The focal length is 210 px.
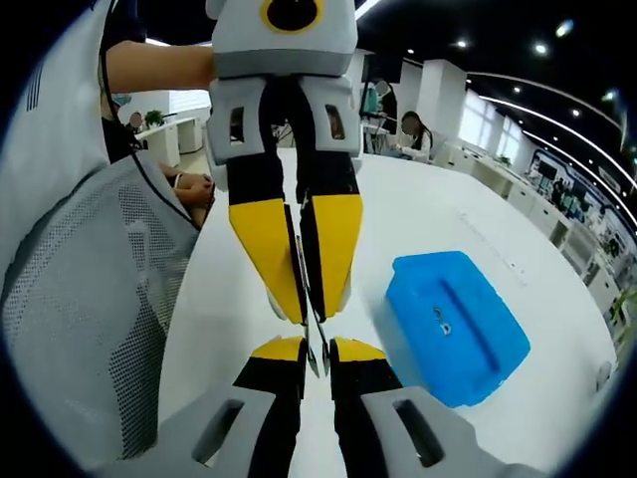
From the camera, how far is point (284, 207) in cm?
7.4

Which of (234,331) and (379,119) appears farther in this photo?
(379,119)

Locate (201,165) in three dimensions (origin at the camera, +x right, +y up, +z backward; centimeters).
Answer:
(-177.1, 117.2, -264.3)

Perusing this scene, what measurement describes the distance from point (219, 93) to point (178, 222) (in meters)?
0.25

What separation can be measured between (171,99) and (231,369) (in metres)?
5.16

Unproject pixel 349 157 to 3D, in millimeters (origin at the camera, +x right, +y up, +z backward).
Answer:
(13, 38, -87)

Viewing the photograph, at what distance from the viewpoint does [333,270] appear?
0.08 meters

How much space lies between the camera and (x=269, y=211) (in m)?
0.07

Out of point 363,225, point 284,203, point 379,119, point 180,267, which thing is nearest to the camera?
point 284,203

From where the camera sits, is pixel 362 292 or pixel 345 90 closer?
pixel 345 90

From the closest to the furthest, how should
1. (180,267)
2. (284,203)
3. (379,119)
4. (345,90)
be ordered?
(284,203) < (345,90) < (180,267) < (379,119)

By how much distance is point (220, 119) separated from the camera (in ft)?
0.25

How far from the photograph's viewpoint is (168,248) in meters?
0.24

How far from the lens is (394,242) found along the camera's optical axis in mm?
326

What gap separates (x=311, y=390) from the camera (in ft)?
0.47

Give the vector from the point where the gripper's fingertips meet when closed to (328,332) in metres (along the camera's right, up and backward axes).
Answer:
(0.005, -0.024, -0.068)

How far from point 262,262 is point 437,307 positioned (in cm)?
23.5

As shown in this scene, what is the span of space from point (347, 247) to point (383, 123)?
7.916 ft

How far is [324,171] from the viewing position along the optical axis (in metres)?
0.08

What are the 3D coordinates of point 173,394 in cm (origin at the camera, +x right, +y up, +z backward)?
(-12.7, -13.1, -11.3)

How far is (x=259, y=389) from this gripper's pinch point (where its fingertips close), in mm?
74

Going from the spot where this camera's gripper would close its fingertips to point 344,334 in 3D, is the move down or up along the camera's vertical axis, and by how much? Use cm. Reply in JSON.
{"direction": "down", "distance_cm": 2.7}

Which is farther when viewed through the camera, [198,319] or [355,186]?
[198,319]

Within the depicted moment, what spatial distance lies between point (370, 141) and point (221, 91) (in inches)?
94.72

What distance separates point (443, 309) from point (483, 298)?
55 mm

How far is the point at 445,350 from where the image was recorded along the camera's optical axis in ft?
0.43

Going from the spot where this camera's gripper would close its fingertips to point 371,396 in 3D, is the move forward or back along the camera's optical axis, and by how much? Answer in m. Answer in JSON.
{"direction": "back", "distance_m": 0.071}
